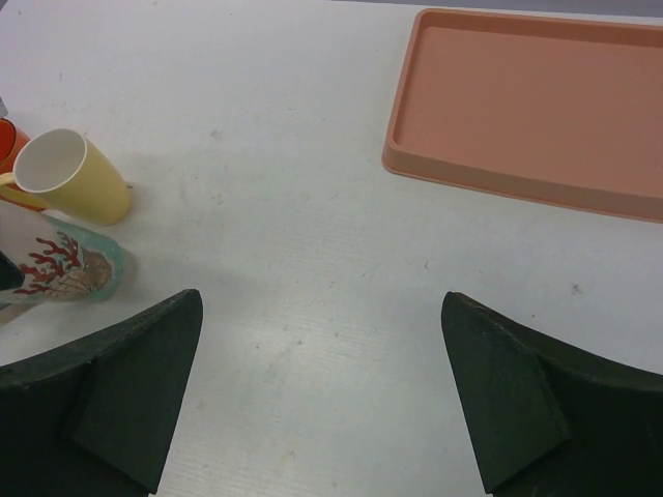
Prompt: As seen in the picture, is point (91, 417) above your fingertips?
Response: No.

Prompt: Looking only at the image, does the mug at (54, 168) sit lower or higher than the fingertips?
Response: The mug at (54, 168) is higher in the image.

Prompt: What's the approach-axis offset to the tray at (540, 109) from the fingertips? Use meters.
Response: The tray at (540, 109): 0.333 m.

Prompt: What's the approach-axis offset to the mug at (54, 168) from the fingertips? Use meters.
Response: The mug at (54, 168): 0.277 m.

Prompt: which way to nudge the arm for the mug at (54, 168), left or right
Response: I'm going with left.

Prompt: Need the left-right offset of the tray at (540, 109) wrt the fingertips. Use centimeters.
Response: About 24.2 cm to the right.

